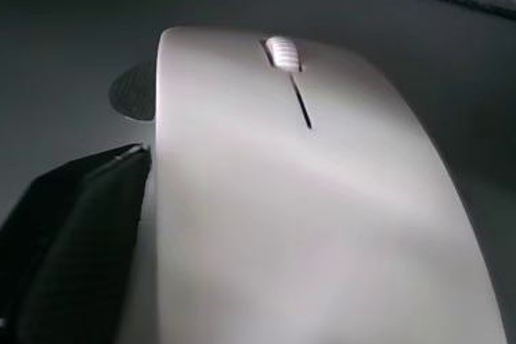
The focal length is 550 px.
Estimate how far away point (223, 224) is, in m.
0.086
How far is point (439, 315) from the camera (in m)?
0.082
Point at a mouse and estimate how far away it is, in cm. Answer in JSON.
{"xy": [328, 310], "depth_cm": 8.0}
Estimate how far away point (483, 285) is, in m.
0.086
